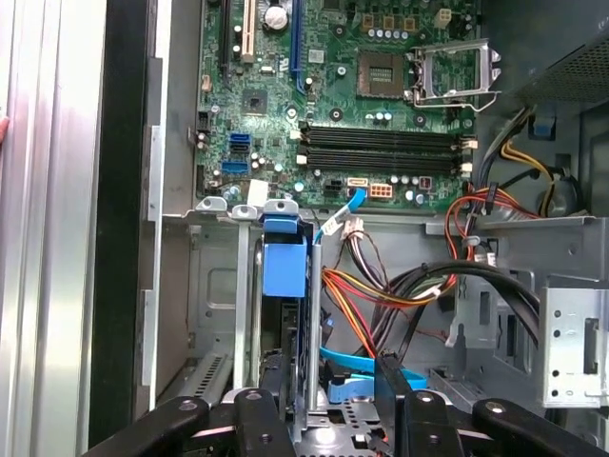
depth of the spot at pixel (487, 129): 347 millimeters
the spot at pixel (61, 350) depth value: 337 millimeters
line length the spot at pixel (151, 69) to the spot at pixel (61, 350): 286 millimeters
the spot at pixel (151, 69) distance from viewpoint: 174 millimeters
Euclidean distance the spot at pixel (600, 361) to the spot at pixel (487, 129): 226 millimeters
the spot at pixel (600, 361) depth: 190 millimeters
the spot at pixel (120, 284)/the spot at pixel (500, 129) closer to camera: the spot at pixel (120, 284)
the spot at pixel (466, 280) z-depth: 294 millimeters
